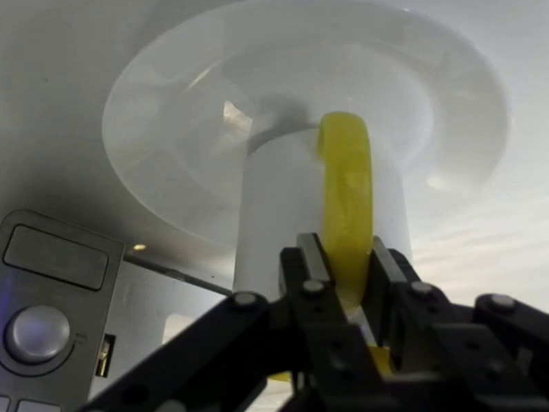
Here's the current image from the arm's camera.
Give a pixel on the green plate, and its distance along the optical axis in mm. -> Not in view
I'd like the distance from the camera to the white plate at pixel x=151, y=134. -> 223 mm
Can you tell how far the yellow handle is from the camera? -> 161 mm
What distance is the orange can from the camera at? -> Not found
